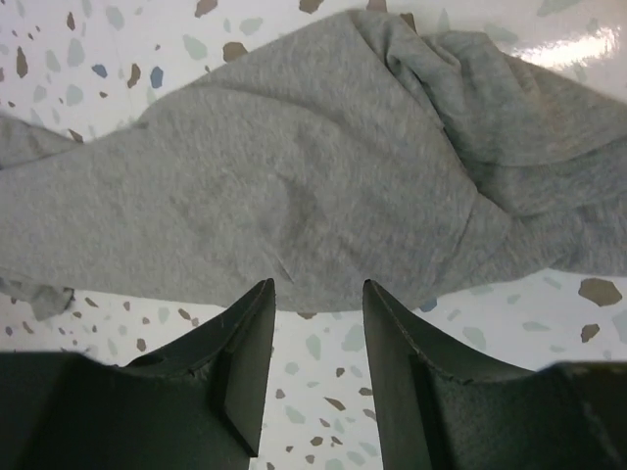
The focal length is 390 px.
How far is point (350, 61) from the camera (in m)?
0.209
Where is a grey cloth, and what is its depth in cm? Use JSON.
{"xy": [362, 149], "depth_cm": 21.0}
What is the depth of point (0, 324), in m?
0.466
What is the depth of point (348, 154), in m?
0.214
